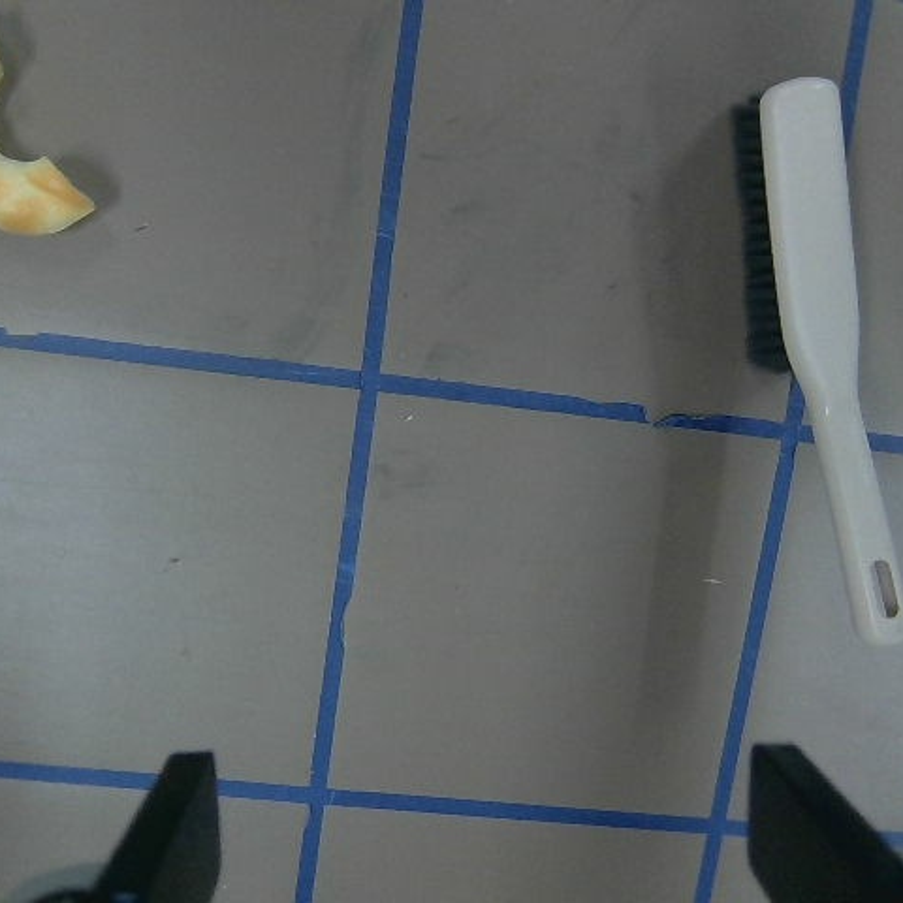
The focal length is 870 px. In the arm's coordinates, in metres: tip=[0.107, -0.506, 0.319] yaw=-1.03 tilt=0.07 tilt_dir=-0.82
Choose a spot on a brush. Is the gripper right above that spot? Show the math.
Brush: at (817, 320)
Spot straight below the gripper: (400, 511)
Gap right in the image: about 0.205 m
Gap up in the image: about 0.099 m
Image right, in the arm's axes = (cos(yaw), sin(yaw)) = (cos(-1.03), sin(-1.03)) = (0.515, -0.857)
Image up, in the arm's axes = (-sin(yaw), cos(yaw)) = (0.857, 0.515)
Move = gap right * image right + gap up * image up = 0.205 * (0.515, -0.857) + 0.099 * (0.857, 0.515) = (0.190, -0.125) m
New position = tip + move = (0.107, -0.506) + (0.190, -0.125) = (0.297, -0.631) m
Length of the move = sqrt(0.190^2 + (-0.125)^2) = 0.227 m
Lined up (within 0.02 m)? 0.227 >= 0.02, so no
